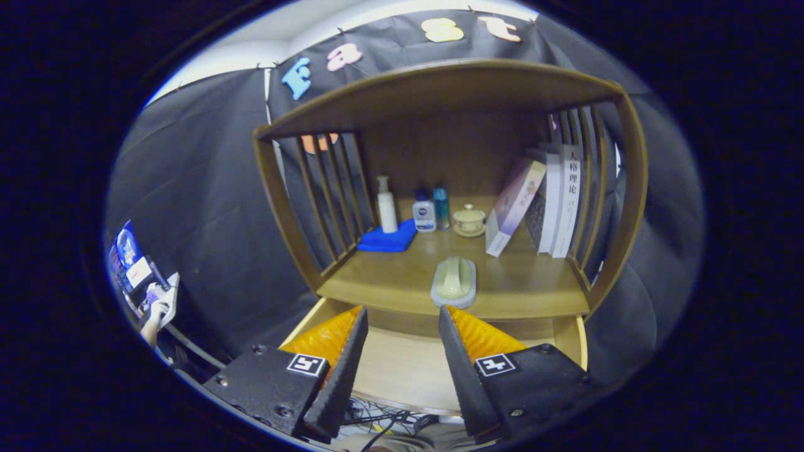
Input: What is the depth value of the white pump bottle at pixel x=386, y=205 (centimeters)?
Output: 57.3cm
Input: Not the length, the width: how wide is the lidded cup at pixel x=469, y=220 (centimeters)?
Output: 8.3cm
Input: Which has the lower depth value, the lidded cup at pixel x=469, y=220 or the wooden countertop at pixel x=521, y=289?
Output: the wooden countertop
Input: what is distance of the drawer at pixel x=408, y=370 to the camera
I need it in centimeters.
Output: 29.2cm
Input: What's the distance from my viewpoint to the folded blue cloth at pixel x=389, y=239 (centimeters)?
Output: 53.1cm
